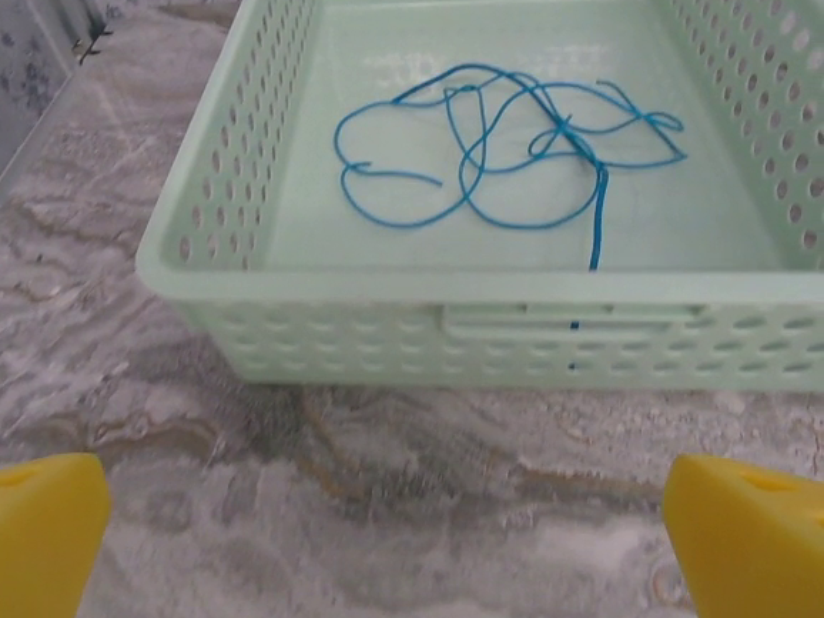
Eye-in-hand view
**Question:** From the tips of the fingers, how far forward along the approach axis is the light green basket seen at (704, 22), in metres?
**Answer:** Around 0.281m forward.

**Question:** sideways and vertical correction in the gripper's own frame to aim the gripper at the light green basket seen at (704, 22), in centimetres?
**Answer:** The in-plane displacement from the gripper axis to the light green basket seen at (704, 22) amounts to 18.4cm right and 6.6cm up.

